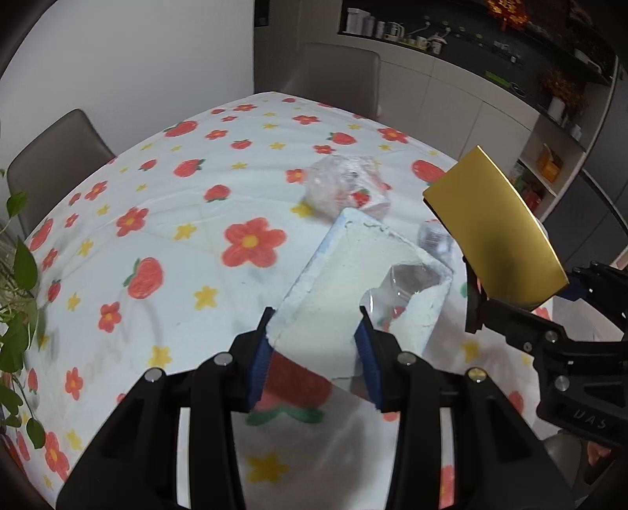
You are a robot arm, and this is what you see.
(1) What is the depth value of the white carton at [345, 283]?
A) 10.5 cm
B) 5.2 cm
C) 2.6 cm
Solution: A
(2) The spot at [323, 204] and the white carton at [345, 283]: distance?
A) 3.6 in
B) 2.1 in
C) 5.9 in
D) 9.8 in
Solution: C
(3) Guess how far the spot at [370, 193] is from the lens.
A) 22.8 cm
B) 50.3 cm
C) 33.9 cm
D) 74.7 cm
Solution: A
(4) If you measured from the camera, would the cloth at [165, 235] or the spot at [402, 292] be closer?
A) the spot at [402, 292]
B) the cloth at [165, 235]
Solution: A
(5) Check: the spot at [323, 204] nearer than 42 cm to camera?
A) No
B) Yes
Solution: B
